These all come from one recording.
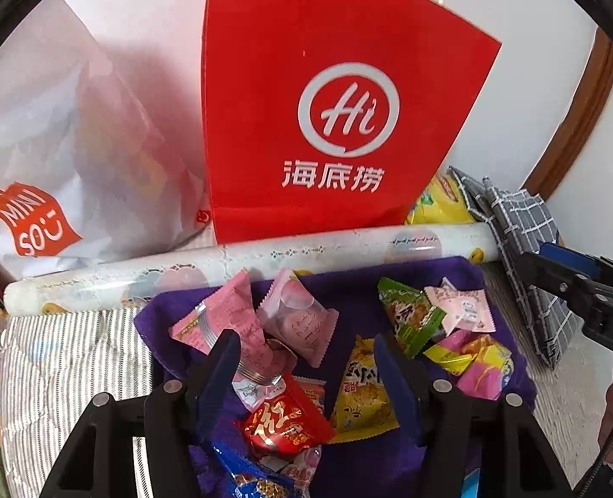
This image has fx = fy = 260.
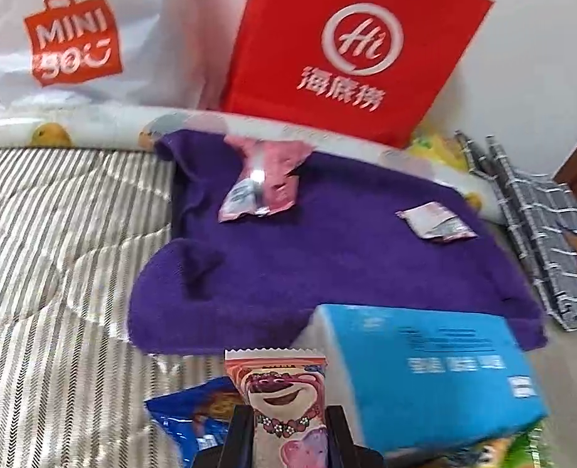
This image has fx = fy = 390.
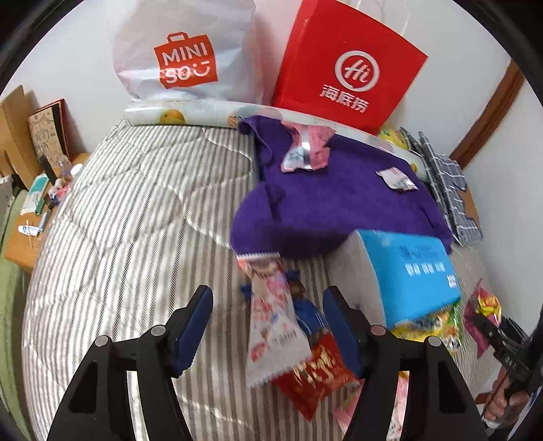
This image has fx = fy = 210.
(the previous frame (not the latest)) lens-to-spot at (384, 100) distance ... 42.6 centimeters
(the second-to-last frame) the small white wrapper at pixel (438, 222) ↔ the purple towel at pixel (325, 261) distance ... 16.0 centimeters
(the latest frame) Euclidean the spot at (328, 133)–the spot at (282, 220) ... 14.8 centimeters
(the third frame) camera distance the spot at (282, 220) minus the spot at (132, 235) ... 4.5 centimeters
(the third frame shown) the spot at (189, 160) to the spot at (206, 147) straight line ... 3.8 centimeters
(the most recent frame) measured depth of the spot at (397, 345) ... 6.1 centimeters
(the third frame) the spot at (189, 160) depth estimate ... 24.2 centimeters
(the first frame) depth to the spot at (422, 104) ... 18.2 centimeters
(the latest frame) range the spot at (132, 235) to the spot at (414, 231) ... 38.1 centimeters
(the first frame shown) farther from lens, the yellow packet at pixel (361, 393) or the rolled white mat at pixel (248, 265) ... The rolled white mat
